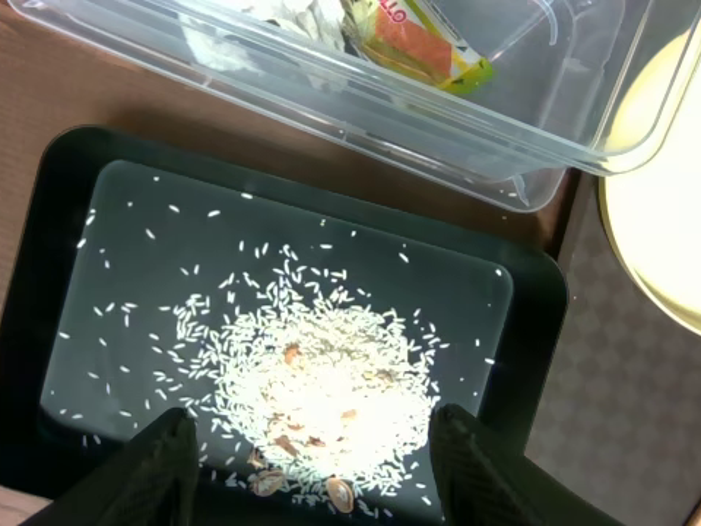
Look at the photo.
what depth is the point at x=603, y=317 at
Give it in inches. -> 11.3 in.
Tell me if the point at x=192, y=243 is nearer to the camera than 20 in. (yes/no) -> Yes.
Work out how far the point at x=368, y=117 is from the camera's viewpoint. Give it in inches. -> 10.1 in.
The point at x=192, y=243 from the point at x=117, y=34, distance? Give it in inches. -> 4.9 in.
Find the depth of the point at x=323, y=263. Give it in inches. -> 10.6 in.
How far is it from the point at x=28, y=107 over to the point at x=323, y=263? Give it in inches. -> 7.5 in.
